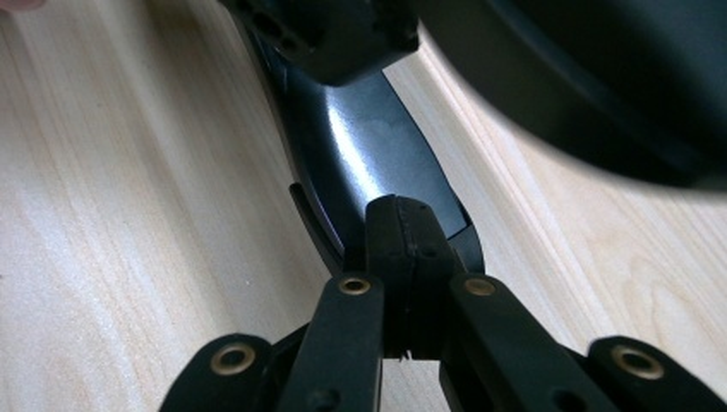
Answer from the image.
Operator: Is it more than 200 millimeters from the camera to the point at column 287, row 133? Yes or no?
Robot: no
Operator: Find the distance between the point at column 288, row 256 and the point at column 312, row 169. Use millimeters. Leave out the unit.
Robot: 29
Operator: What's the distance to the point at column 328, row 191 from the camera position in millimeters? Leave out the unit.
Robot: 116
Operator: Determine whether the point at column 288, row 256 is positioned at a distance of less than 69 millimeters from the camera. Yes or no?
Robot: no
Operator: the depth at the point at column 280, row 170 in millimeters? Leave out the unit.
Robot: 129
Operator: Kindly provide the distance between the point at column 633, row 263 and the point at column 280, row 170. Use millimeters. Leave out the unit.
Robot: 148
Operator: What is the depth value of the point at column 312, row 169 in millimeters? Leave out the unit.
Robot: 117
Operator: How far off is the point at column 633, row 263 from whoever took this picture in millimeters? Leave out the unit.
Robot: 154
